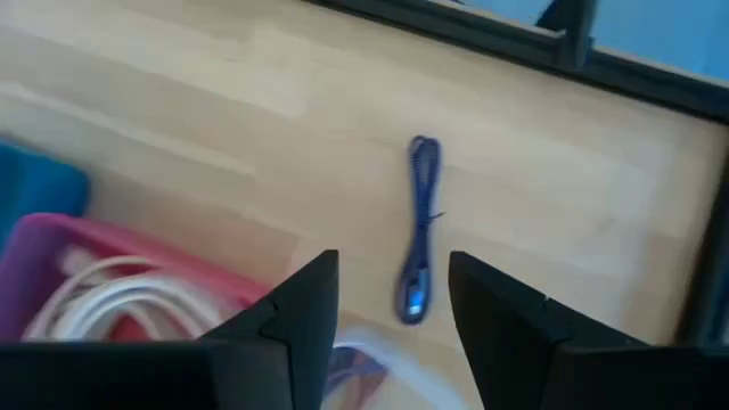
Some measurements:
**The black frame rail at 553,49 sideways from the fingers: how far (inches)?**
Right: 6 inches.

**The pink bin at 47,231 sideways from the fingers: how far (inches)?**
Left: 10 inches.

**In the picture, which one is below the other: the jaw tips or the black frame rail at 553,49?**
The jaw tips.

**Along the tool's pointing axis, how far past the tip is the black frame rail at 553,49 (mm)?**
222 millimetres.

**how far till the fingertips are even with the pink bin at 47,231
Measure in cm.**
15 centimetres.

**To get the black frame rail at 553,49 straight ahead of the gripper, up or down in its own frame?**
Up.

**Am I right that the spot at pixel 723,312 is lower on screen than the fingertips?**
Yes.

